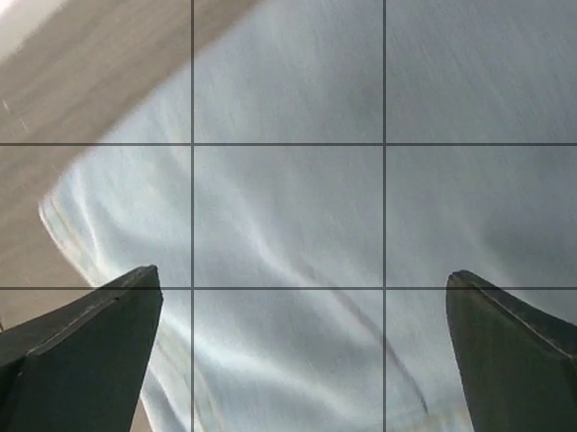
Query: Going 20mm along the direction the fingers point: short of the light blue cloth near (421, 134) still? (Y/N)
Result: Y
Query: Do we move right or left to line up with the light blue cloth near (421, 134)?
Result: Right
